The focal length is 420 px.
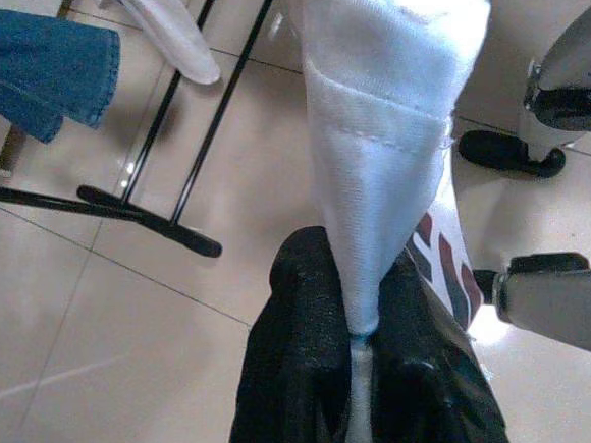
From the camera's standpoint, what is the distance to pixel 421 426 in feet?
0.187

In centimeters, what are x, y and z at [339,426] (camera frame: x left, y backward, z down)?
(-0.7, -6.2, 3.1)

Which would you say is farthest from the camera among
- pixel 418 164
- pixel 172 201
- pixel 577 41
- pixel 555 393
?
pixel 172 201

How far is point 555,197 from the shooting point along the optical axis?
0.723m

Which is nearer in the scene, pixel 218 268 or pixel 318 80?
pixel 318 80

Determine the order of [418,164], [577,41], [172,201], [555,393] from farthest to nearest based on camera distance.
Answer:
[172,201]
[555,393]
[577,41]
[418,164]

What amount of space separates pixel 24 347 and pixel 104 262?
279 millimetres

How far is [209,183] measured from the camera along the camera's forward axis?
896 mm

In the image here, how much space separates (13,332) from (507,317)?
1037 mm

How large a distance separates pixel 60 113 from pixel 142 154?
50.4 cm

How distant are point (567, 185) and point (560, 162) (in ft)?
0.171

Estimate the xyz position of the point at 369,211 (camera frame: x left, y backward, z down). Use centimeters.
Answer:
(-1.1, -6.0, -0.1)

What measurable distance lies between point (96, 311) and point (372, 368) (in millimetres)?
990

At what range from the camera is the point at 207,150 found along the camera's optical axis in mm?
903

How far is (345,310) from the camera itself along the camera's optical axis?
6.4cm

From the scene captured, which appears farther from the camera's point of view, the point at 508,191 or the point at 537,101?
the point at 508,191

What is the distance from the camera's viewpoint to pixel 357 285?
0.063m

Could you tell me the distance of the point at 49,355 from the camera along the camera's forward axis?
37.10 inches

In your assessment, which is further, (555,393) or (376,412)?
(555,393)

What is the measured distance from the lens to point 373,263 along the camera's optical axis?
6.3cm

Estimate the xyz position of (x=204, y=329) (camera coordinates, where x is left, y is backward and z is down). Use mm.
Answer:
(190, -864, 226)

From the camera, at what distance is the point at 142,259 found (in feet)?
2.978

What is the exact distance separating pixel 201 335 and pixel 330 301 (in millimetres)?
856
